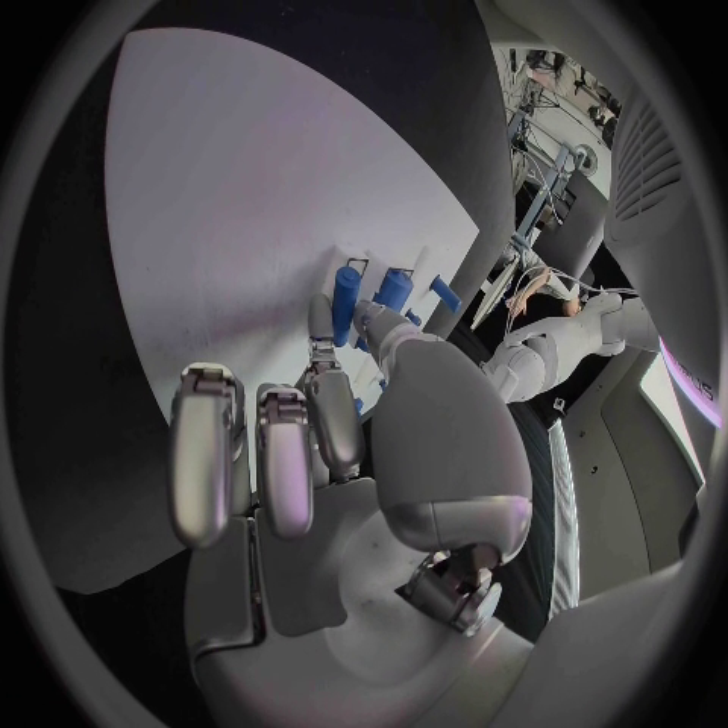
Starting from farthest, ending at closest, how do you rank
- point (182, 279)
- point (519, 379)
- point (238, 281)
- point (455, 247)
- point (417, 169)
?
point (519, 379) > point (455, 247) > point (417, 169) > point (238, 281) > point (182, 279)

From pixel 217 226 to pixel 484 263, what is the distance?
541mm

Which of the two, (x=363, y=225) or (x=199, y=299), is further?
(x=363, y=225)

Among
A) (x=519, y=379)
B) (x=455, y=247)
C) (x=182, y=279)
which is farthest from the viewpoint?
(x=519, y=379)

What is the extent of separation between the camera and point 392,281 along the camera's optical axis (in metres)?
0.14

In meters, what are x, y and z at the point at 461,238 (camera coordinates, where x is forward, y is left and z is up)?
(0.235, -0.138, 0.133)

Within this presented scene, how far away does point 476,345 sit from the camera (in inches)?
90.44

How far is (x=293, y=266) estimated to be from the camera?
4.11 inches

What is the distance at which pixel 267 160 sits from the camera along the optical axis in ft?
0.20

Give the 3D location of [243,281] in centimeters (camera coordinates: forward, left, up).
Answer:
(8.8, 5.6, 3.2)

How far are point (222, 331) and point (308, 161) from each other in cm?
8.0

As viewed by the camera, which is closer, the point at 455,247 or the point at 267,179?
the point at 267,179

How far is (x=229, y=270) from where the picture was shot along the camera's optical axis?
3.13 inches

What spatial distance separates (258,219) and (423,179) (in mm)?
121

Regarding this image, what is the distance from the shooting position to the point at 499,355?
34.3 cm

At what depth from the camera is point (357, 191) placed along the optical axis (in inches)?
3.91

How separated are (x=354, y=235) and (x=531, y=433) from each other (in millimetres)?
2780

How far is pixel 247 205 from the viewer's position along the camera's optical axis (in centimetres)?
6.8

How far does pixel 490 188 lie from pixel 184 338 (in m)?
0.35

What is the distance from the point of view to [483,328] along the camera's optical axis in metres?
2.36

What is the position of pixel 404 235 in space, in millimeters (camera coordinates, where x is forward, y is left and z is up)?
(153, -37, 83)

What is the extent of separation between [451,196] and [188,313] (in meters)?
0.22
